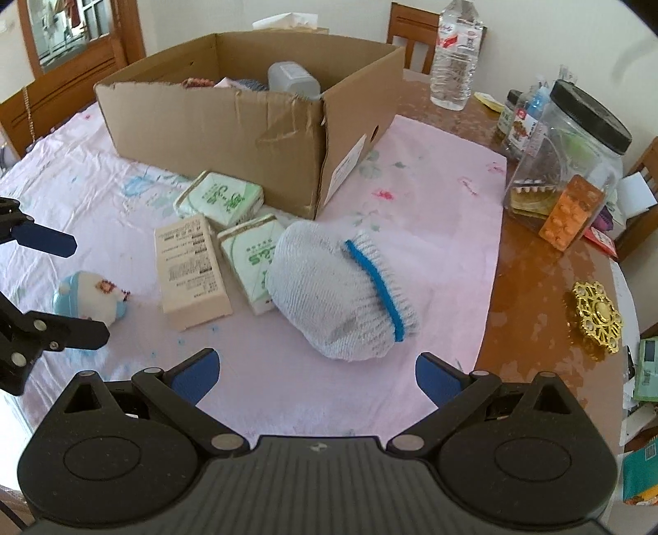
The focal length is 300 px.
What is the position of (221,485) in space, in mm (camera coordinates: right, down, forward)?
(-17, 35, 42)

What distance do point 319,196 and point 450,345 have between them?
140 mm

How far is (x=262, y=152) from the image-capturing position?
203mm

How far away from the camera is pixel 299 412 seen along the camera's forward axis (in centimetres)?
16.0

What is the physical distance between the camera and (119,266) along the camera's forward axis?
21.5 centimetres

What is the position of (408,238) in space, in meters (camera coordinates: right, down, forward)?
(0.072, -0.034, 0.237)

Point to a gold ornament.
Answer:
(596, 315)

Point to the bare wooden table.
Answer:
[535, 296]

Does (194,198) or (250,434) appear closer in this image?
(250,434)

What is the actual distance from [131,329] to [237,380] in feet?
0.289

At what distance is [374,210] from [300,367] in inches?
5.83

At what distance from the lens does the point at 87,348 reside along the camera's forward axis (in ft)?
0.435

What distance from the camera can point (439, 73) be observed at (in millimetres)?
378

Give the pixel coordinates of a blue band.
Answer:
[379, 286]

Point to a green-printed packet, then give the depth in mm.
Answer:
(251, 259), 196 mm

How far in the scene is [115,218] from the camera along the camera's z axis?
0.246 m

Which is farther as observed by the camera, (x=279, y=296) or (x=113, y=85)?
(x=113, y=85)

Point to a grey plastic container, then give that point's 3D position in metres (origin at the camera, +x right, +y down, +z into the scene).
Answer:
(294,80), at (-0.026, -0.221, 0.283)

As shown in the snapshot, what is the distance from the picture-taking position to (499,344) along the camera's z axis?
0.188 meters

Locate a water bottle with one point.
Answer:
[455,54]

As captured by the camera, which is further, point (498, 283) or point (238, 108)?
point (498, 283)

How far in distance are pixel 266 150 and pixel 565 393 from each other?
215 mm

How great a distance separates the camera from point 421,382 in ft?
0.395
